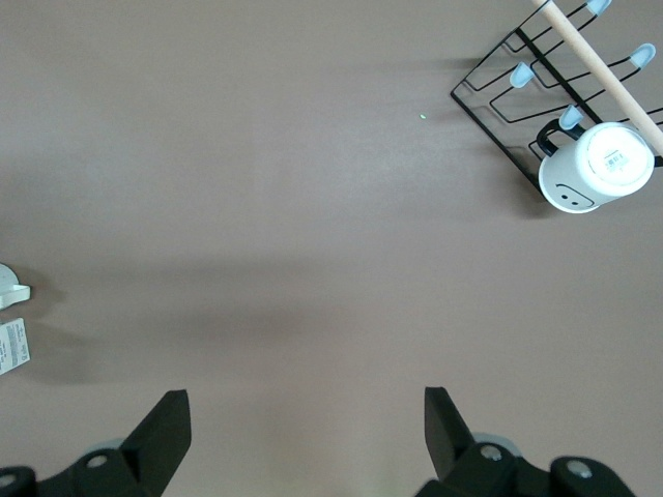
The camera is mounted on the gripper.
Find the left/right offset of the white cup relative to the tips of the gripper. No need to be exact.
right: 313 millimetres
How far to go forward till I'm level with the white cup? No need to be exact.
292 millimetres
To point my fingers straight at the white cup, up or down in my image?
up
